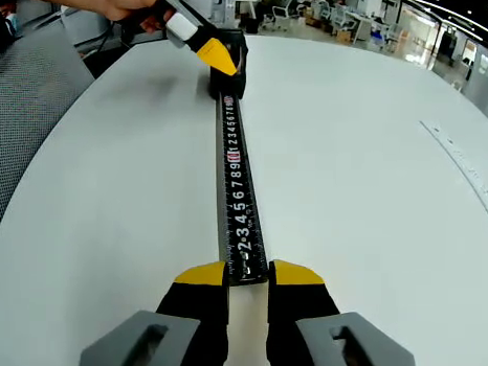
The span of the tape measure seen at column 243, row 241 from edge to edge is 2.4 centimeters.
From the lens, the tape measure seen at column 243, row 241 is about 12.3 centimeters away.
